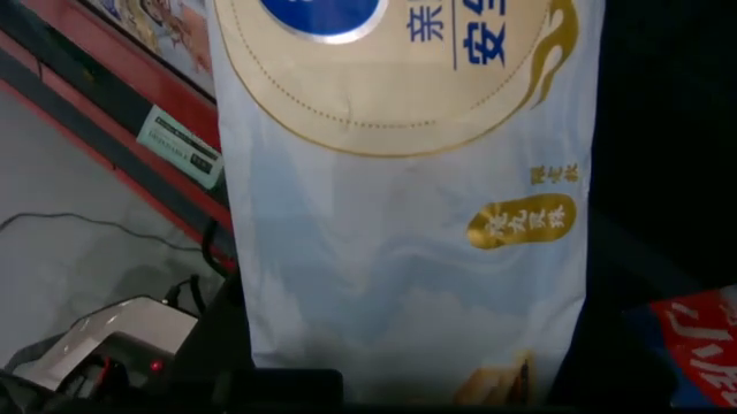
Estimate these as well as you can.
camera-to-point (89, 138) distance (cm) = 114.5
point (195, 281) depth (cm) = 119.8
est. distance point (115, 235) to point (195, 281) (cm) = 31.0
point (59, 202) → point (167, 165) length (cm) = 84.9
